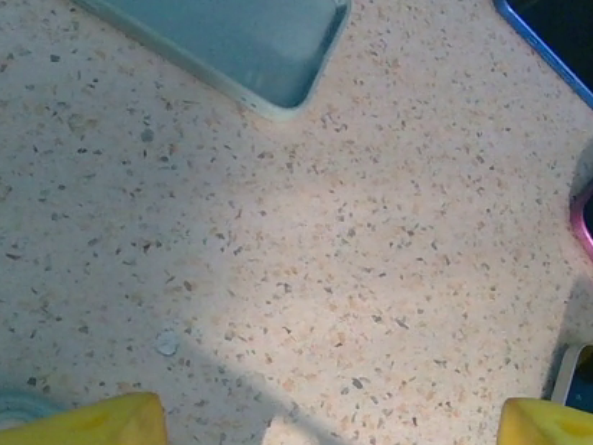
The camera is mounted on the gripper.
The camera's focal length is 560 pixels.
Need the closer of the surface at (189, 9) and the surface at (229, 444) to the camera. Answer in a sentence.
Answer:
The surface at (189, 9) and the surface at (229, 444) differ in depth, and the closer of them is the surface at (229, 444).
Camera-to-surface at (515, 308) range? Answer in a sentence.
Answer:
Measured from the camera, the surface at (515, 308) is 9.9 inches away.
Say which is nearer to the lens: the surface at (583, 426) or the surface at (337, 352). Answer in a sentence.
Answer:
Measured from the camera, the closer of the surface at (583, 426) and the surface at (337, 352) is the surface at (583, 426).
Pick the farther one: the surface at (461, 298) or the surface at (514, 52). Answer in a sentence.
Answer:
Of the pair the surface at (461, 298) and the surface at (514, 52), the one farther out is the surface at (514, 52).
